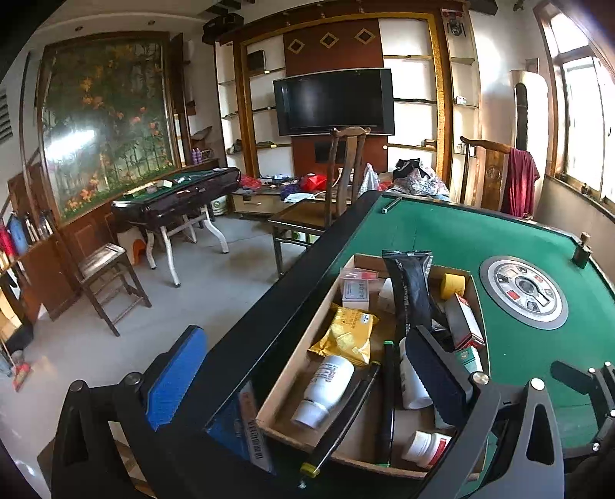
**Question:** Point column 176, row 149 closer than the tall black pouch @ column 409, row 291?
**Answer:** nope

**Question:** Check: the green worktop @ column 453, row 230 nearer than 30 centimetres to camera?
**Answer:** nope

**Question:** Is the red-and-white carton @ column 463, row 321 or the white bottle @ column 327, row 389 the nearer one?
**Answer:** the white bottle

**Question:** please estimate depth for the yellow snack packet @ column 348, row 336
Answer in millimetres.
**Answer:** 251 millimetres

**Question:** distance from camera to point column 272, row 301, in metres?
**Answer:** 0.355 metres

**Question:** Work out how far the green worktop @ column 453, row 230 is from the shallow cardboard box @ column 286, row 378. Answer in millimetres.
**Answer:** 543 millimetres

